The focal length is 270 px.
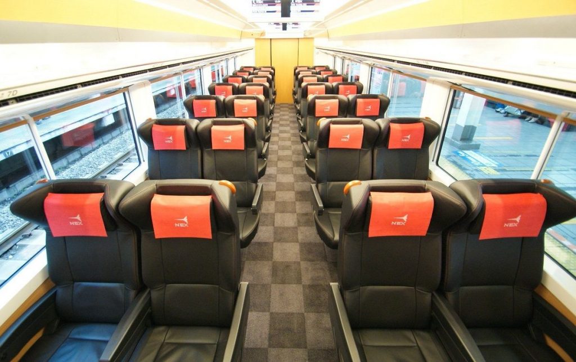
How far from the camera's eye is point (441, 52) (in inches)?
88.9

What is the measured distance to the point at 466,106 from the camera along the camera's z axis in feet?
21.3

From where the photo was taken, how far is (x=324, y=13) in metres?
4.62

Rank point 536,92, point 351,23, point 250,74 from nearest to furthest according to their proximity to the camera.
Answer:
point 536,92
point 351,23
point 250,74

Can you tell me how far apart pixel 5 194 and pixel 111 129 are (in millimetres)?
4539

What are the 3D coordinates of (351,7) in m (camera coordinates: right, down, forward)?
(0.80, -2.21, 3.38)

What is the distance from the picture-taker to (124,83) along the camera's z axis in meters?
2.10

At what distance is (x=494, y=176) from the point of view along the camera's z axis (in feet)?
18.5

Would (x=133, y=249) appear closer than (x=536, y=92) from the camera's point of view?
No

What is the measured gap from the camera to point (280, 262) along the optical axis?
9.14 ft

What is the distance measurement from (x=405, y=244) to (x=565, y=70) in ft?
3.33

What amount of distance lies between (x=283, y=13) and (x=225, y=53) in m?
2.13

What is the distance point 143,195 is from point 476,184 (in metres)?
1.71

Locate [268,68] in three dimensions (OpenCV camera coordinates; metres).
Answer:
(-0.65, -3.77, 8.91)

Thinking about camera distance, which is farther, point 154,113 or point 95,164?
point 95,164

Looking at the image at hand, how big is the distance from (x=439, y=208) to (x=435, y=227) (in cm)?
14

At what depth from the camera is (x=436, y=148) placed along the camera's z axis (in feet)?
10.3

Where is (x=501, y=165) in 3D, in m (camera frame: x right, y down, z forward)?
(5.11, -0.36, 6.36)

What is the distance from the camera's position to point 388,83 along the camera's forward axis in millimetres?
4797

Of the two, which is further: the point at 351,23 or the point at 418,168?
the point at 351,23

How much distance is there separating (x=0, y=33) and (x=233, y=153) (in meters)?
1.70

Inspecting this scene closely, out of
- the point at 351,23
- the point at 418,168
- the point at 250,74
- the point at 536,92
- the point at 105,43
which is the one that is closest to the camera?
the point at 536,92

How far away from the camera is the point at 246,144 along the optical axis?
2652mm
